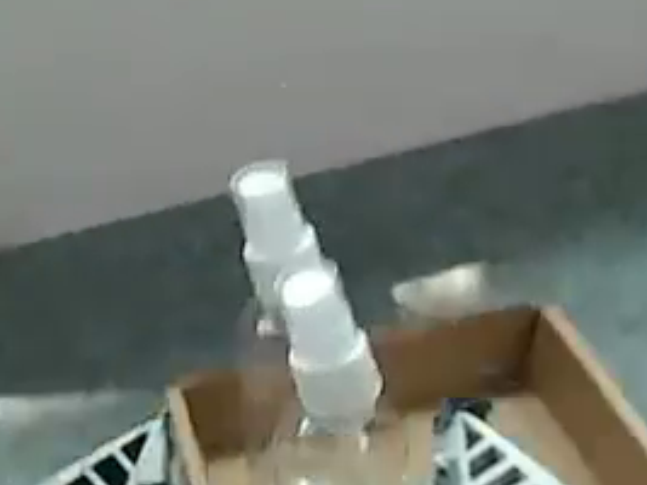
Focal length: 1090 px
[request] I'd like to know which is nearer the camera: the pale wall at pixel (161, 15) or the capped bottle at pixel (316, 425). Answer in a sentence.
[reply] In this photo, of the pale wall at pixel (161, 15) and the capped bottle at pixel (316, 425), the one closer to the camera is the capped bottle.
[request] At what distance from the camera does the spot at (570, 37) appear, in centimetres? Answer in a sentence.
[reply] Seen from the camera, the spot at (570, 37) lies at a depth of 57.6cm.
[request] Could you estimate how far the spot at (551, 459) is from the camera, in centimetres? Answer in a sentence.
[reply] The range from the camera to the spot at (551, 459) is 42.2cm.
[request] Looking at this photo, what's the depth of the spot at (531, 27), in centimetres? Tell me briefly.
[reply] The camera depth at the spot at (531, 27) is 56.2cm.
